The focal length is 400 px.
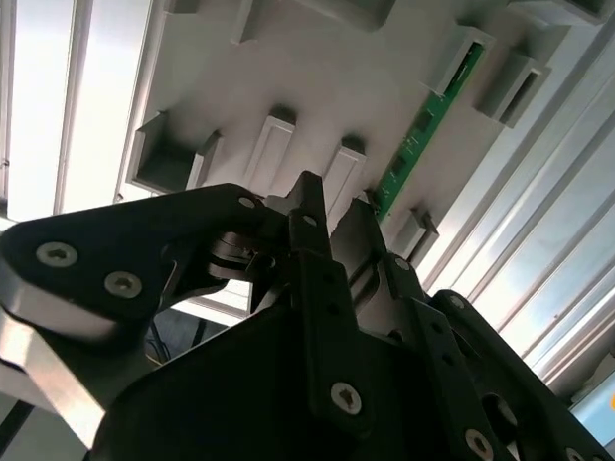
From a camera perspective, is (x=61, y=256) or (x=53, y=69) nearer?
(x=61, y=256)

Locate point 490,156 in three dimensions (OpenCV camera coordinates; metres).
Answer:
(0.120, -0.049, 0.258)

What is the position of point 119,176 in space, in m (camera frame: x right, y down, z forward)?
(-0.130, -0.038, 0.270)

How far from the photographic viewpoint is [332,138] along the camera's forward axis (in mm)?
245

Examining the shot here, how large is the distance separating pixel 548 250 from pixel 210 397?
11.94 inches

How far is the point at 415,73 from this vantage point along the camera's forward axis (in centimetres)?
22.6

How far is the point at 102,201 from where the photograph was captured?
28.0 cm

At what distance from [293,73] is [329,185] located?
71mm

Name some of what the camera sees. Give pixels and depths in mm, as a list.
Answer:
- ram (423, 124): 229 mm

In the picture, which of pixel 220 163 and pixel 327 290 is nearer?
pixel 327 290

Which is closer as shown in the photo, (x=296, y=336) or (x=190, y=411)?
(x=190, y=411)

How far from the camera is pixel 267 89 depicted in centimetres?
23.1

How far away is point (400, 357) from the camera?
0.294 ft

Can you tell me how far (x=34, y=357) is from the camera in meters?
0.07

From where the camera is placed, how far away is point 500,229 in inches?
11.23

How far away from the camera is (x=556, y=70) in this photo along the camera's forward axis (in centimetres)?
23.0

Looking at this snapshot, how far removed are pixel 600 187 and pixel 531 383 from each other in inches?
9.17

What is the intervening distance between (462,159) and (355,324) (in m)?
0.20
